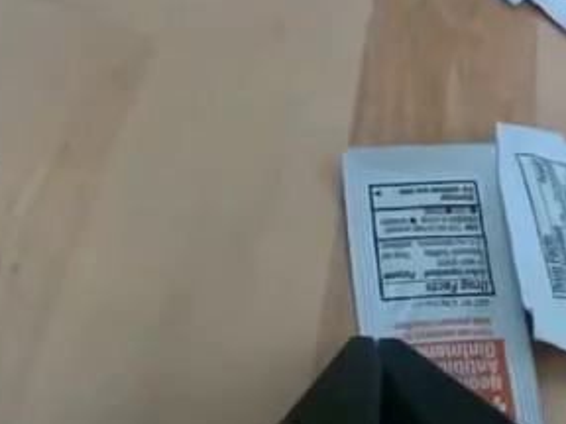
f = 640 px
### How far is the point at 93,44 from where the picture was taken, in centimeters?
13.7 centimeters

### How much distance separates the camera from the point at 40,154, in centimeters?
12.2 centimeters

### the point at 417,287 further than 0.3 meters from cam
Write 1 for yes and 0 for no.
0

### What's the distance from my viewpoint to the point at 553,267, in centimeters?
12.8 centimeters

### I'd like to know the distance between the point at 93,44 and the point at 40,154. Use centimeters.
2.9 centimeters

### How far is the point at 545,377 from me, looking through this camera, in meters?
0.125 meters

